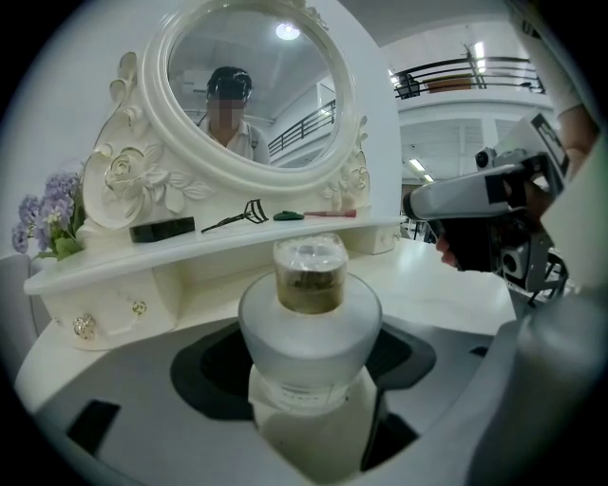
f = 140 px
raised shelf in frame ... yes
